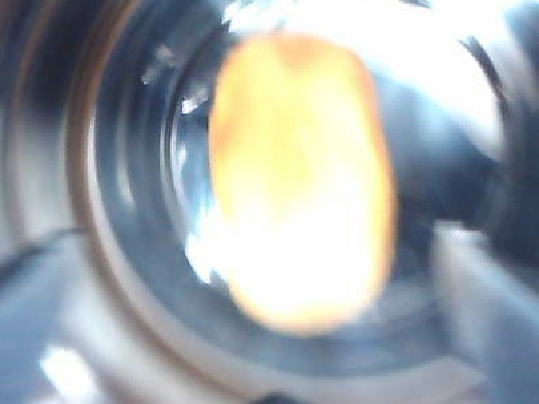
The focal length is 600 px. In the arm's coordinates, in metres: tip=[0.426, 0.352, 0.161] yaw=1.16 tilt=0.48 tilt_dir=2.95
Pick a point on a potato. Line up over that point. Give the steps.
Potato: at (301, 165)
Going straight down, the gripper lands at: (282, 232)
Gap right in the image: about 0.005 m
Gap up in the image: about 0.019 m
Image right, in the arm's axes = (cos(yaw), sin(yaw)) = (cos(1.16), sin(1.16)) = (0.399, 0.917)
Image up, in the arm's axes = (-sin(yaw), cos(yaw)) = (-0.917, 0.399)
Move = gap right * image right + gap up * image up = 0.005 * (0.399, 0.917) + 0.019 * (-0.917, 0.399) = (-0.015, 0.012) m
Goal = tip + move = (0.426, 0.352) + (-0.015, 0.012) = (0.411, 0.364) m
Length of the move = sqrt((-0.015)^2 + 0.012^2) = 0.019 m
Already lined up (within 0.02 m)? 0.019 < 0.02, so yes
